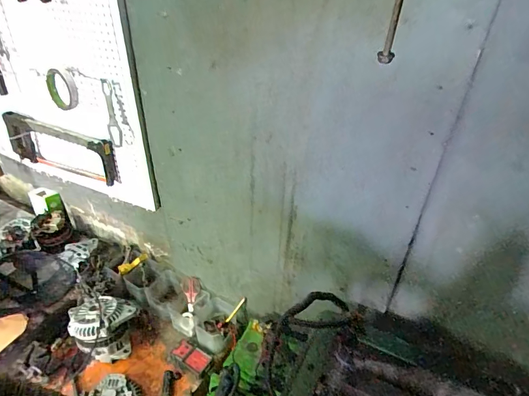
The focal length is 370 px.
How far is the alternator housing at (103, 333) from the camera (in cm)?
97.3
